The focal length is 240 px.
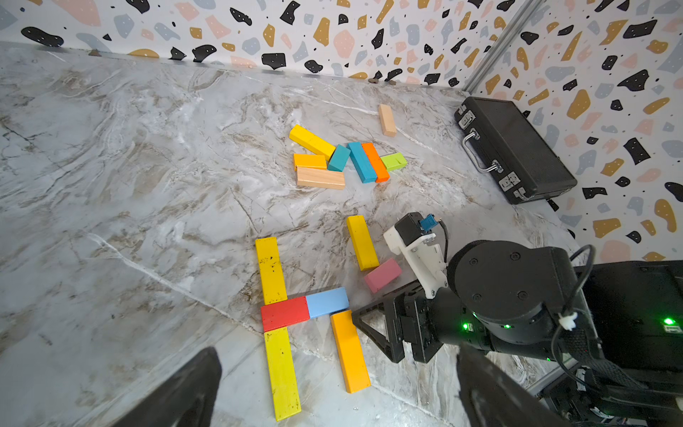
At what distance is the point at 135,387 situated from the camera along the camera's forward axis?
25.2 cm

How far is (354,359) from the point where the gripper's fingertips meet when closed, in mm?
249

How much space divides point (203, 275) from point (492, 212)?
0.59 m

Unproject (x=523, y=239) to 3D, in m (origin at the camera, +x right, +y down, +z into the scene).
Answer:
(0.427, 0.037, 0.546)

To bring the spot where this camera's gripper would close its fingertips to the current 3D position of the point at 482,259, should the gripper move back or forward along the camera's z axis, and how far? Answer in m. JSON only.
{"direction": "forward", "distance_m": 0.090}

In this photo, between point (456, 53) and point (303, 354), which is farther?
point (456, 53)

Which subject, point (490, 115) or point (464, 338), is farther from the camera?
point (490, 115)

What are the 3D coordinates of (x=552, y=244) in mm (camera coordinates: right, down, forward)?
(511, 49, 568)

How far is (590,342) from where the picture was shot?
162mm

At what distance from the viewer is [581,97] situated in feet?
1.98

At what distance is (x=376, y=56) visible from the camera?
0.65 metres

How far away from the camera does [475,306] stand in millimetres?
175

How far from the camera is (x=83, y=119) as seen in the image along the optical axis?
370mm

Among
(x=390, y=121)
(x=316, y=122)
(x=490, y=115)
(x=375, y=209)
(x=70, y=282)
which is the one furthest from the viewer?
(x=490, y=115)

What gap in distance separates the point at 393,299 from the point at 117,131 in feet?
1.56

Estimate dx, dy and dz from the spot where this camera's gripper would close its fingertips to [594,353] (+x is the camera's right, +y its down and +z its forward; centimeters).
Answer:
(17.6, 3.3, 6.7)

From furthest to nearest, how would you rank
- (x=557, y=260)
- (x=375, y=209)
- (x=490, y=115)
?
(x=490, y=115)
(x=375, y=209)
(x=557, y=260)

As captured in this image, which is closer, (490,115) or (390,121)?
(390,121)

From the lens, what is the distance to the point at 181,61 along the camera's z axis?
50.2cm

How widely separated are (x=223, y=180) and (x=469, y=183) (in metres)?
0.54

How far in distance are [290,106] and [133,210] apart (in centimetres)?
34.1

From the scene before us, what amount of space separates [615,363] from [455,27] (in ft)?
2.54

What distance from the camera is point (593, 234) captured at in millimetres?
615

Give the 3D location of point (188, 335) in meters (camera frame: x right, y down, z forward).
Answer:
(-0.177, 0.126, 0.286)

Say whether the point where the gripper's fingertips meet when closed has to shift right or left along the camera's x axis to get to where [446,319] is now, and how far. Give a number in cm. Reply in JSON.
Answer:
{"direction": "right", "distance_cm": 11.4}

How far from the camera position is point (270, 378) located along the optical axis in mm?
279

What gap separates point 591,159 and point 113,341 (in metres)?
0.99
